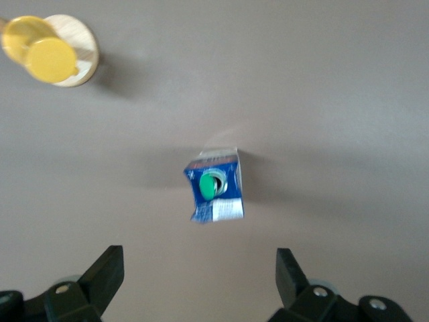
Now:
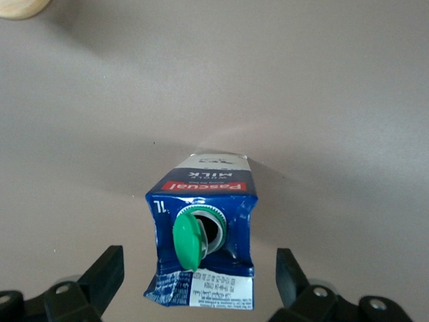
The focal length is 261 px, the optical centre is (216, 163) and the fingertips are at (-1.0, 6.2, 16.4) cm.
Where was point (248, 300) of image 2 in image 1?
[240, 211]
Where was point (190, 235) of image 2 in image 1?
[208, 182]
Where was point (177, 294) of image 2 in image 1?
[207, 214]
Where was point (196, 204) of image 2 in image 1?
[208, 172]
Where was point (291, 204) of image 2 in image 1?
[272, 176]
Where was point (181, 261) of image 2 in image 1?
[205, 198]
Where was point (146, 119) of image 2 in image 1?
[167, 135]
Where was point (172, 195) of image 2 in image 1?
[196, 169]
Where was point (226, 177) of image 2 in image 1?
[222, 159]
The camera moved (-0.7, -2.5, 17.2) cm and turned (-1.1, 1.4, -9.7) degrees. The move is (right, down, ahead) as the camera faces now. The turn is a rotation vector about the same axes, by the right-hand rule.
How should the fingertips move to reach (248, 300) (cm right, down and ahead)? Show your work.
In image 1: (240, 211)
Lens distortion: small
Without the rotation = (240, 211) rotated by (1.1, -1.4, 9.7) degrees = (226, 209)
Shift in y = 209 - 300 = -91 px
Pixels from centre = 209 - 163 = 46 px
Depth = (focal length * move down - pixels from centre * move ahead) / shift = (261 * (-2.5) - 46 * 17.2) / (-91) = (-652.5 - 791.2) / (-91) = -1443.7 / (-91) = 15.9 cm
Right of the camera = (x - centre x) * depth / focal length = (248 - 216) * 15.9 / 261 = 1.9 cm
Down from the camera = (y - centre y) * depth / focal length = (300 - 163) * 15.9 / 261 = 8.3 cm
From the fingertips = (right, down, depth) - fingertips = (1.9, 8.3, 15.9) - (-1.0, 6.2, 16.4) = (2.9, 2.1, -0.5) cm
Is that point where the fingertips would close? no
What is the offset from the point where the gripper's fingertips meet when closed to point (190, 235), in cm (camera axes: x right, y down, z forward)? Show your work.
In image 1: (208, 182)
Lens distortion: small
Without the rotation = (208, 182) rotated by (1.1, -1.4, 9.7) degrees = (199, 175)
Shift in y = 175 - 235 = -60 px
Pixels from centre = 175 - 163 = 12 px
Depth = (focal length * move down - pixels from centre * move ahead) / shift = (261 * (-2.5) - 12 * 17.2) / (-60) = (-652.5 - 206.4) / (-60) = -858.9 / (-60) = 14.3 cm
Right of the camera = (x - centre x) * depth / focal length = (190 - 216) * 14.3 / 261 = -1.4 cm
Down from the camera = (y - centre y) * depth / focal length = (235 - 163) * 14.3 / 261 = 3.9 cm
From the fingertips = (right, down, depth) - fingertips = (-1.4, 3.9, 14.3) - (-1.0, 6.2, 16.4) = (-0.4, -2.3, -2.1) cm
Is that point where the fingertips would close? no
